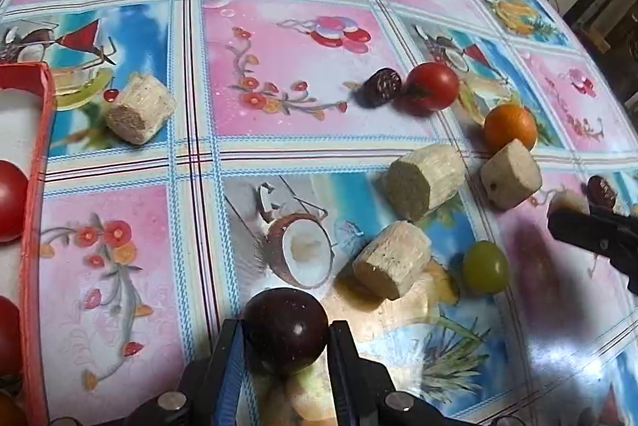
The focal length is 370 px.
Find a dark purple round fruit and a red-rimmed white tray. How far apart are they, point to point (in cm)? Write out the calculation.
Dark purple round fruit: at (286, 330), depth ≈ 10.8 cm
Red-rimmed white tray: at (40, 163), depth ≈ 11.7 cm
Offset across the image ≈ 10.9 cm
Depth offset = 11.7 − 10.8 = 0.9 cm
Total distance = √(offset across the image² + depth offset²) = √(10.9² + 0.9²) = 10.9 cm
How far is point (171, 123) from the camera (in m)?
0.163
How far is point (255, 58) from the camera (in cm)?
19.0
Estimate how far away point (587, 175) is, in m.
0.229
